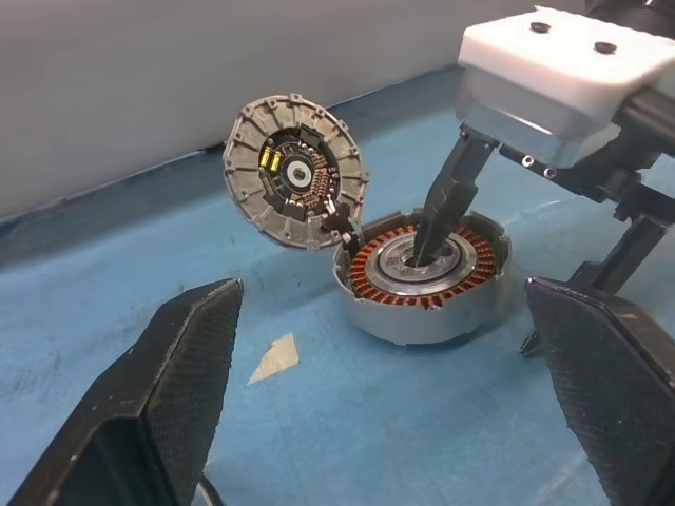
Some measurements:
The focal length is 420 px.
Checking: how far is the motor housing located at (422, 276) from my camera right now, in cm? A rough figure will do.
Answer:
About 21 cm.
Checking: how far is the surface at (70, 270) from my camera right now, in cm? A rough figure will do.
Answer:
About 38 cm.
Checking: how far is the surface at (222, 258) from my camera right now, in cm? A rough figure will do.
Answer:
About 33 cm.
